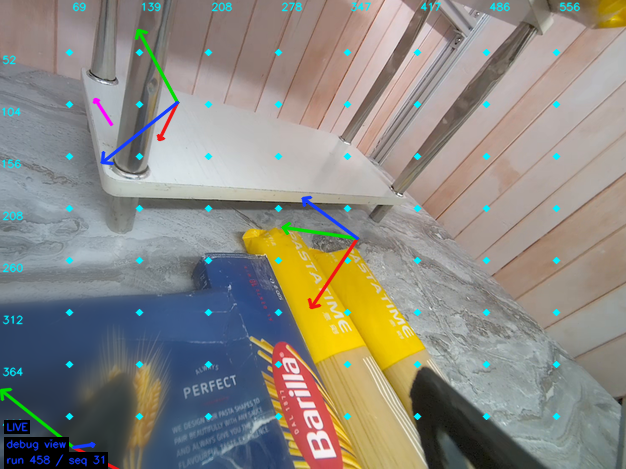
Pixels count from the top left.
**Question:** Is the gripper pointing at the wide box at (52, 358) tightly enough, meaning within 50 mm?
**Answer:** No

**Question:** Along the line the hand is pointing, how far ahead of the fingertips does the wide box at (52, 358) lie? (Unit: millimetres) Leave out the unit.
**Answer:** 27

